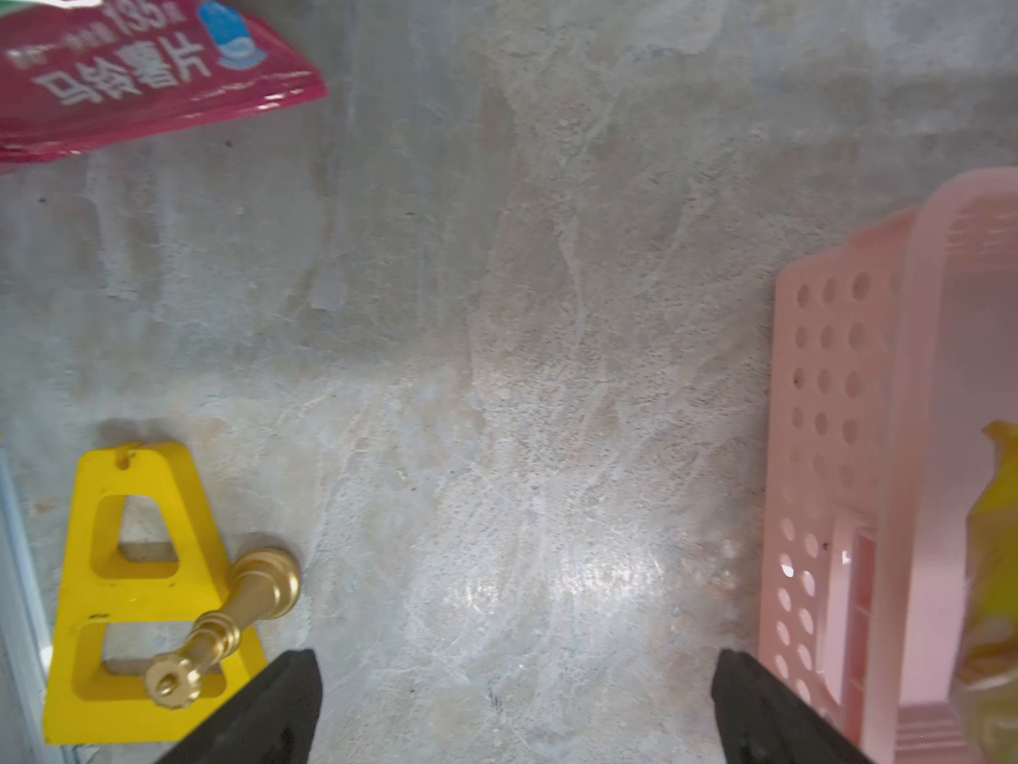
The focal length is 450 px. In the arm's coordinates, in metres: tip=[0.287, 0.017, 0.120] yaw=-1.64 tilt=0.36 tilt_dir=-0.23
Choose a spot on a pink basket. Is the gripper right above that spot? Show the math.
Pink basket: pixel (998, 304)
Where the gripper would land: (503, 499)
Gap right in the image ≈ 0.223 m
Gap up in the image ≈ 0.082 m
Image right, in the arm's axes = (cos(yaw), sin(yaw)) = (cos(-1.64), sin(-1.64)) = (-0.069, -0.998)
Image up, in the arm's axes = (-sin(yaw), cos(yaw)) = (0.998, -0.069)
Move = gap right × image right + gap up × image up = 0.223 × (-0.069, -0.998) + 0.082 × (0.998, -0.069) = (0.066, -0.228) m
New position = tip + move = (0.287, 0.017) + (0.066, -0.228) = (0.353, -0.211) m
Length of the move = √(0.066² + (-0.228)²) = 0.237 m
Lined up (within 0.02 m)? 0.237 ≥ 0.02, so no
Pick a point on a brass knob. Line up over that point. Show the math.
Brass knob: pixel (265, 572)
Where the gripper would land: (503, 499)
Gap right in the image ≈ -0.103 m
Gap up in the image ≈ -0.025 m
Image right, in the arm's axes = (cos(yaw), sin(yaw)) = (cos(-1.64), sin(-1.64)) = (-0.069, -0.998)
Image up, in the arm's axes = (-sin(yaw), cos(yaw)) = (0.998, -0.069)
Move = gap right × image right + gap up × image up = -0.103 × (-0.069, -0.998) + (-0.025) × (0.998, -0.069) = (-0.018, 0.105) m
New position = tip + move = (0.287, 0.017) + (-0.018, 0.105) = (0.269, 0.122) m
Length of the move = √((-0.018)² + 0.105²) = 0.107 m
Lined up already (within 0.02 m)? 0.107 ≥ 0.02, so no
